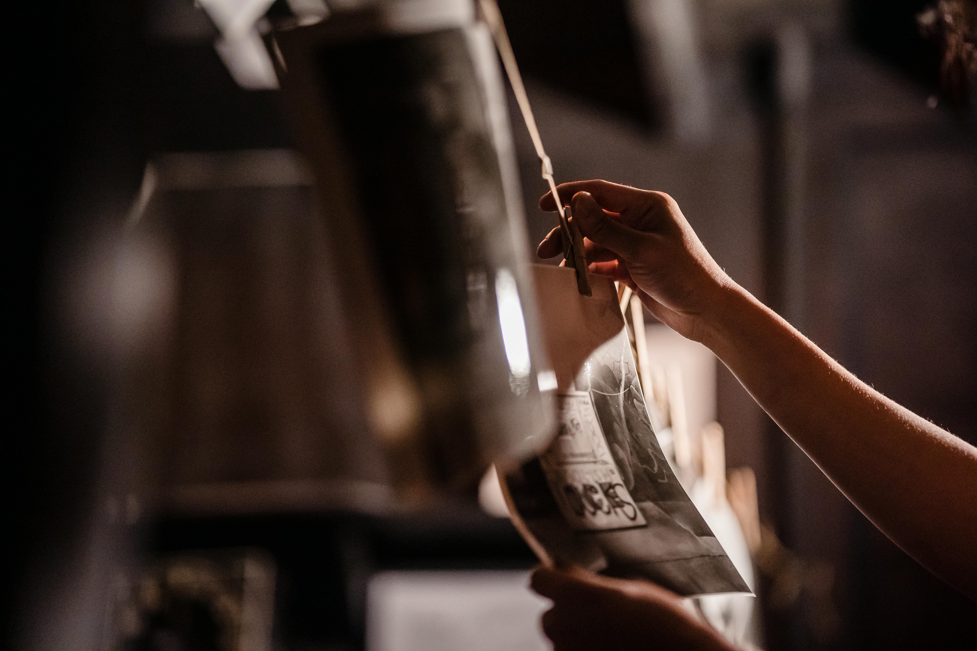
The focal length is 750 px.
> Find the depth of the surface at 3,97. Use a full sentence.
Looking through the camera, the surface at 3,97 is about 552 millimeters away.
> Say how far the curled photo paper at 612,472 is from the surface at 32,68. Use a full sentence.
In the real scene, the curled photo paper at 612,472 and the surface at 32,68 are separated by 528 millimeters, point to point.
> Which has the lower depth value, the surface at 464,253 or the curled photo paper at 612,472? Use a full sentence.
Between the surface at 464,253 and the curled photo paper at 612,472, the one that comes first in depth is the surface at 464,253.
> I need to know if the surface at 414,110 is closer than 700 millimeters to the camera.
yes
